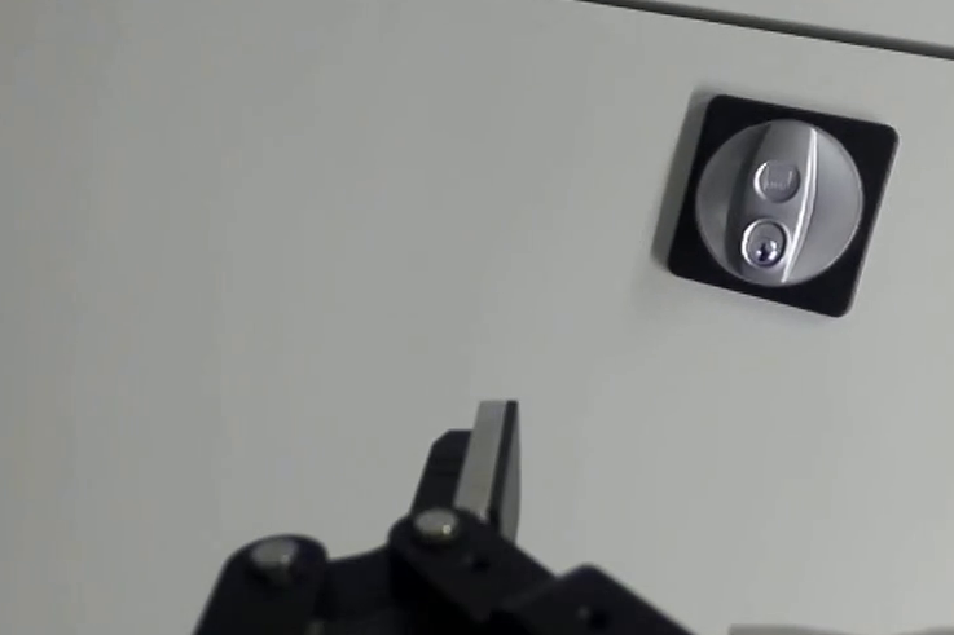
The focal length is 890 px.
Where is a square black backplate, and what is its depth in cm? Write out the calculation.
Pixel: (821, 295)
Edges: (756, 297), (804, 110)
Size in the image = √((804 - 756)² + (297 - 110)²) = 193 px
Physical size ≈ 8.7 cm
Distance from the camera = focal length × physical size / size in the image = 890 × 8.7 / 193 = 40.1 cm
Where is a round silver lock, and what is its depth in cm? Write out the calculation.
Pixel: (781, 189)
Edges: (718, 263), (839, 143)
Size in the image = √((839 - 718)² + (263 - 143)²) = 170 px
Physical size ≈ 7.5 cm
Distance from the camera = focal length × physical size / size in the image = 890 × 7.5 / 170 = 39.3 cm
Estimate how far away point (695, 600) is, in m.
0.426
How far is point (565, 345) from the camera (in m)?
0.445
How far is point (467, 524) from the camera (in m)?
0.115
